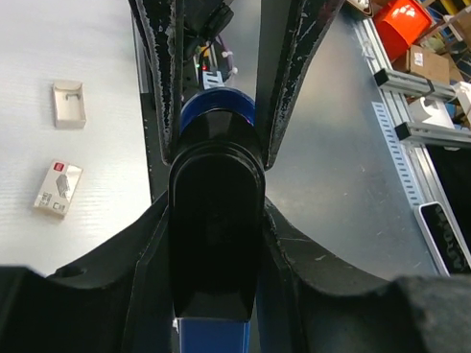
The width of the tiny labelled box located at column 57, row 192 is 29 millimeters.
The estimate for the length of the tiny labelled box located at column 57, row 192 is 52 millimeters.
